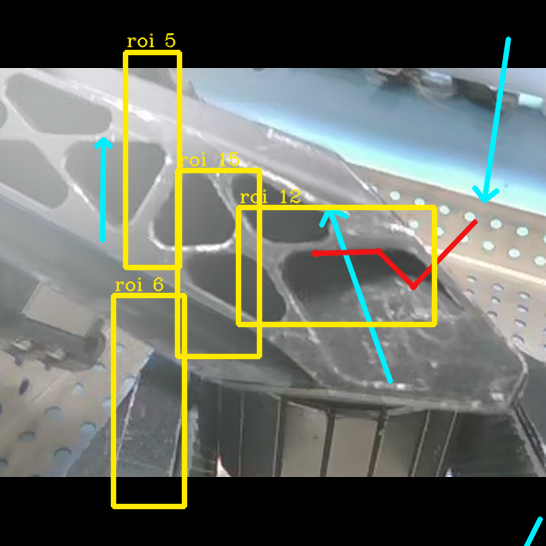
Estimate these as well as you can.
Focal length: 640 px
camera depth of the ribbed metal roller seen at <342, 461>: 7 cm.
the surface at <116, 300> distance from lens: 7 cm.
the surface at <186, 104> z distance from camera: 7 cm.
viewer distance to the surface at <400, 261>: 7 cm.
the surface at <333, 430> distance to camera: 7 cm.
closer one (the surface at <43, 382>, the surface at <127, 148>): The surface at <127, 148>.
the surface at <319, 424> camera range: 7 cm.
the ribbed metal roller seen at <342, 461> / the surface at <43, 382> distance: 20 cm.
